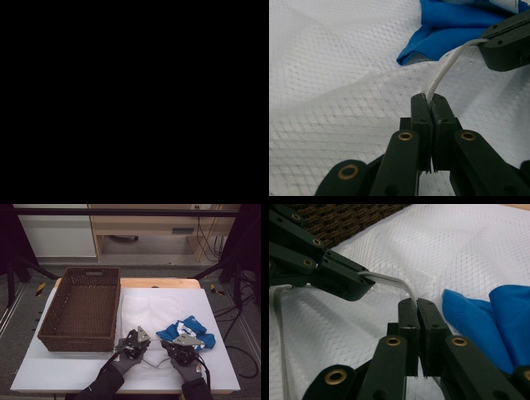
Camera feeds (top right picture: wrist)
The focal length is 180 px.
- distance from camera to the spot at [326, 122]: 154 millimetres
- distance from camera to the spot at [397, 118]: 150 millimetres
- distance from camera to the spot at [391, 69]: 176 millimetres
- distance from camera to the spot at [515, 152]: 128 millimetres
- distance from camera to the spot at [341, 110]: 159 millimetres
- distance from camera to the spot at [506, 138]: 134 millimetres
